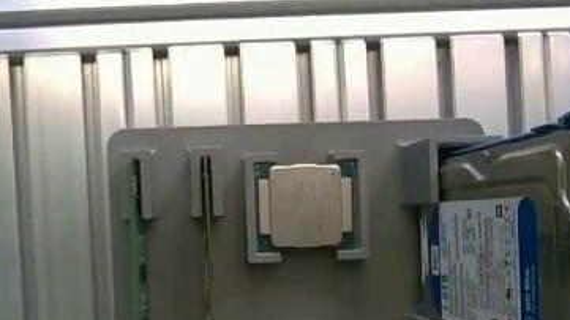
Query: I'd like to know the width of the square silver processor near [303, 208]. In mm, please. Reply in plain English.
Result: A gripper closing on the square silver processor near [303, 208] needs an opening of about 48 mm.
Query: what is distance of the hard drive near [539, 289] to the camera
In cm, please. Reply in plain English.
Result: The camera sees the hard drive near [539, 289] at a depth of 22.5 cm.
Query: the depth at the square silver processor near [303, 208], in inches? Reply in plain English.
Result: From where the picture was taken, the square silver processor near [303, 208] is about 12.9 in away.
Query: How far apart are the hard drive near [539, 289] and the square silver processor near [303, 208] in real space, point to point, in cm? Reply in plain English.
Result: The estimated distance from the square silver processor near [303, 208] to the hard drive near [539, 289] is 12.9 cm.
